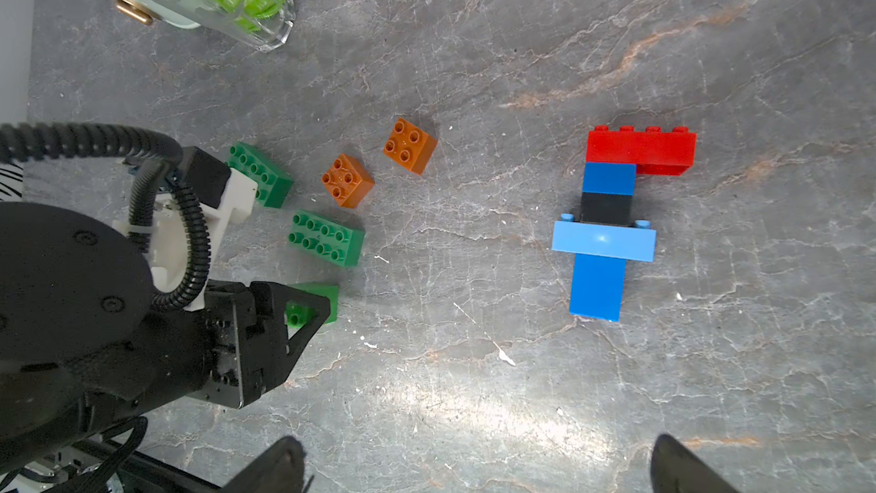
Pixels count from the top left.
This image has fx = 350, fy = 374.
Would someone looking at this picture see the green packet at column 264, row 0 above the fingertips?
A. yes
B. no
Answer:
A.
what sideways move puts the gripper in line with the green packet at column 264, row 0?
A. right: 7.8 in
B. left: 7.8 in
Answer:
B.
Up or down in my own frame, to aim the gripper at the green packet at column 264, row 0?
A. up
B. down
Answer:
A.
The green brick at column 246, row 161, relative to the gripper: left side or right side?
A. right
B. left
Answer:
B.
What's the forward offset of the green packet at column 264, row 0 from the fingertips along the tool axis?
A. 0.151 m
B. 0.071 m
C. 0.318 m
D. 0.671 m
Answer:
C.
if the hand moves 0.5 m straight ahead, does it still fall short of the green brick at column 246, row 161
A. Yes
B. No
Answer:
B.
